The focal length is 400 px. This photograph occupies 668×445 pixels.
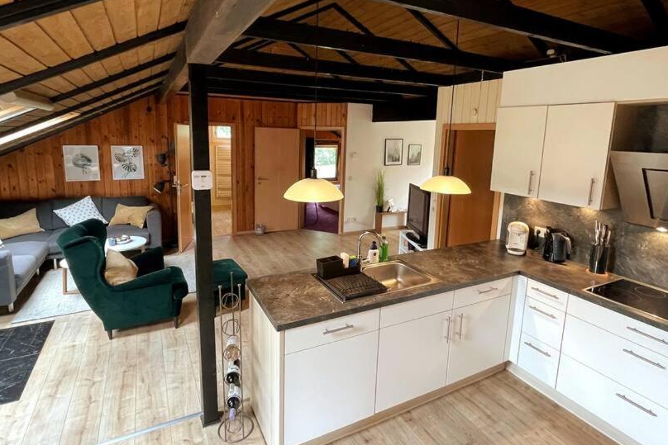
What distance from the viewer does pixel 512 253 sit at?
3293 millimetres

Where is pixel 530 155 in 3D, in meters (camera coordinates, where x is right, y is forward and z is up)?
(1.48, 2.99, 0.50)

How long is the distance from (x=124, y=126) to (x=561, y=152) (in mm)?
6043

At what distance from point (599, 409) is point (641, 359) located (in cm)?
48

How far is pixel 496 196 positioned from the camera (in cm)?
375

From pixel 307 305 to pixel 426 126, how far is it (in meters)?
6.45

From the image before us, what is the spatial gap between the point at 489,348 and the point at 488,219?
6.04 feet

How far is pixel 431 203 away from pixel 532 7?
2133 mm

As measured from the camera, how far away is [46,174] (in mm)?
5871

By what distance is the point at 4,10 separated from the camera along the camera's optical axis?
3.45 ft

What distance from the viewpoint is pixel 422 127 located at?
787cm

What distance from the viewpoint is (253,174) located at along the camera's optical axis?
7.32 meters

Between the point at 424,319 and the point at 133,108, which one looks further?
the point at 133,108

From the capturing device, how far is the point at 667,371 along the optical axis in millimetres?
2147

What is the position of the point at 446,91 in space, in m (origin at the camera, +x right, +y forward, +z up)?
(1.19, 4.21, 1.39)

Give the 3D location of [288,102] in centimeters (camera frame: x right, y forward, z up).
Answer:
(-85, 738, 223)

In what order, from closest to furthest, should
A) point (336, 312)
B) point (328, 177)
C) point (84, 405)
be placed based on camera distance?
point (336, 312), point (84, 405), point (328, 177)

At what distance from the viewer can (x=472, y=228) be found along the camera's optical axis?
4.44 m

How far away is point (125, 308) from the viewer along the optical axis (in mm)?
3519

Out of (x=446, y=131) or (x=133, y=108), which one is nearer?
(x=446, y=131)

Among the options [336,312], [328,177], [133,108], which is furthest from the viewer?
[328,177]

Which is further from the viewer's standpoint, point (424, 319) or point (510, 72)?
point (510, 72)

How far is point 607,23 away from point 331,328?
3.01m
